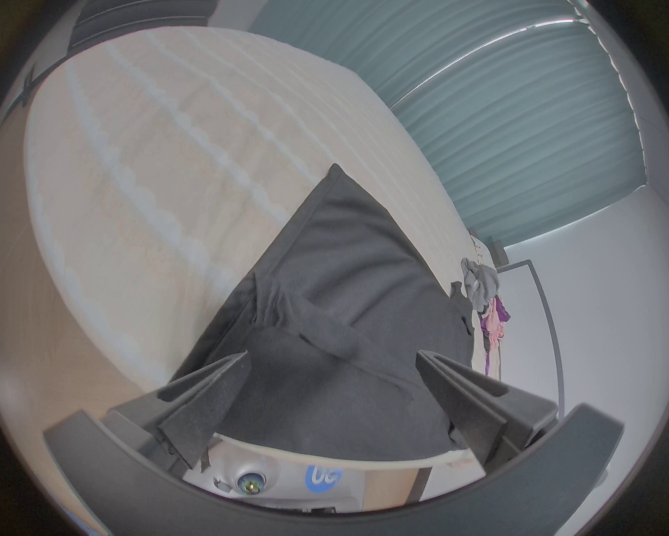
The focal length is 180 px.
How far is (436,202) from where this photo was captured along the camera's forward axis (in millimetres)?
657

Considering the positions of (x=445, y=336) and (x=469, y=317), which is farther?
(x=469, y=317)

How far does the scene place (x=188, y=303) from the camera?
95 mm

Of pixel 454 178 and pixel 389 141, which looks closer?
pixel 389 141

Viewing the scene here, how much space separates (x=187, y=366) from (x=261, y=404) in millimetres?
58

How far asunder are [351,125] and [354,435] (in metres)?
0.523

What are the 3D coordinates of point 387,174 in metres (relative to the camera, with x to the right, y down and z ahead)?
(0.119, -0.208, 0.365)

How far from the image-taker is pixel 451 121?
1.007m

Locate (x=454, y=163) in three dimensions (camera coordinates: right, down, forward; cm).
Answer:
(103.1, -88.8, 122.9)

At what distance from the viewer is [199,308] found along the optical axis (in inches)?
3.88

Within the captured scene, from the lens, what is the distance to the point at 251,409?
101mm

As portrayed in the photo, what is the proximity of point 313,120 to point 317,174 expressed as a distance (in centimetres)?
13.1

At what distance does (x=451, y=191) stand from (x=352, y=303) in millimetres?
1777

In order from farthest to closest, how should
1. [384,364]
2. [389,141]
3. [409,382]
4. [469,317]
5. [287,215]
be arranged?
[389,141], [469,317], [409,382], [384,364], [287,215]

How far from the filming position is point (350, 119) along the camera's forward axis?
348mm

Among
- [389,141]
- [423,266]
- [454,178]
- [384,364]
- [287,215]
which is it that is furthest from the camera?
[454,178]

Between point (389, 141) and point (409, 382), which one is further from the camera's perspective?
point (389, 141)

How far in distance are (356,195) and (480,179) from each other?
1.738 metres

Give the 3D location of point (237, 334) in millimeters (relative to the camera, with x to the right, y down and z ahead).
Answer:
(-64, 44, 108)

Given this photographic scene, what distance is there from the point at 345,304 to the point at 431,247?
33.8 cm

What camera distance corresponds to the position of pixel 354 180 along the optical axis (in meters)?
0.263

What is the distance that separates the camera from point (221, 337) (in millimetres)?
102

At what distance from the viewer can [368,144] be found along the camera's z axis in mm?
361
